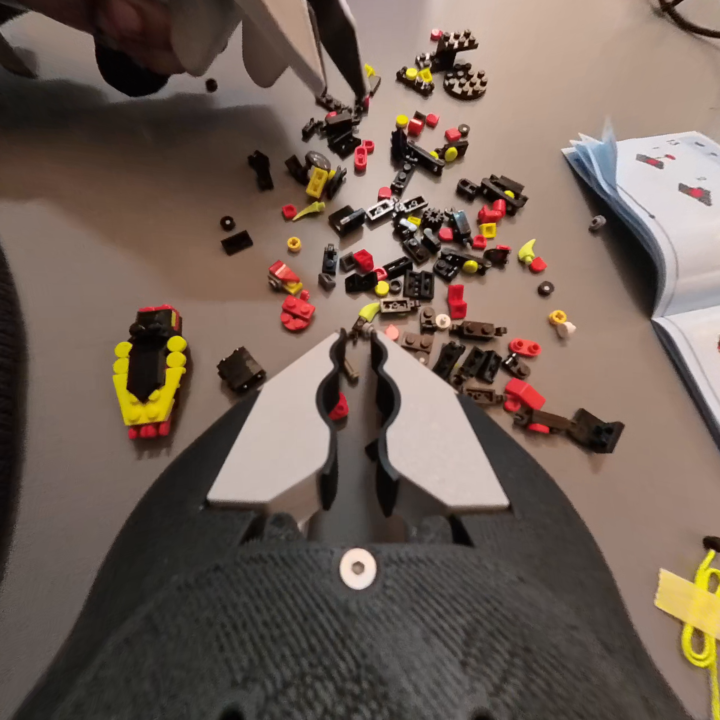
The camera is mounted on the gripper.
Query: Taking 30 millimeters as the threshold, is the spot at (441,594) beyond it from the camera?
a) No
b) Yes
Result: b)
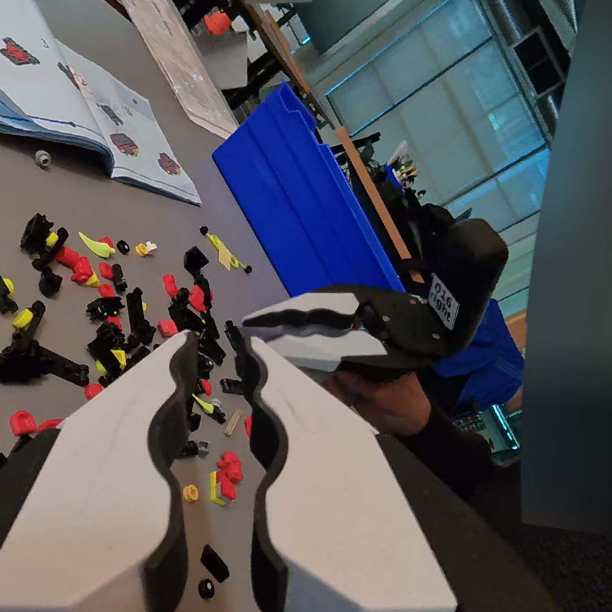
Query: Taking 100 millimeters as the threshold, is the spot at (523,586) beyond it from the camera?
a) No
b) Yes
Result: a)
